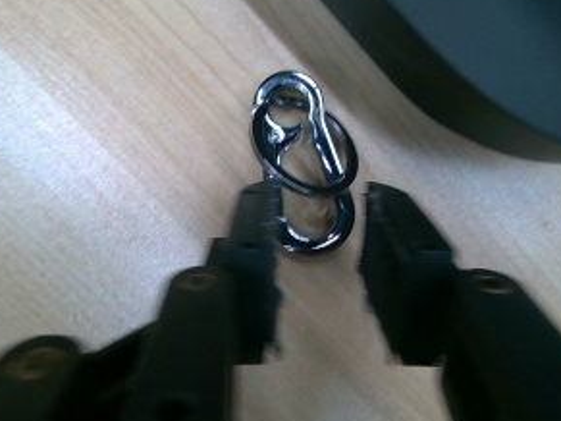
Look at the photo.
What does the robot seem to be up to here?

Picking up a small metal clip

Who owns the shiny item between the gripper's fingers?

I can't tell who owns it from the photo.

Is the small silver clasp located at column 303, row 165 more than 20 centimetres from where the picture was taken? Format: JSON

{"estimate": false}

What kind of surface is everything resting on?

It's a light surface with a wood-grain look.

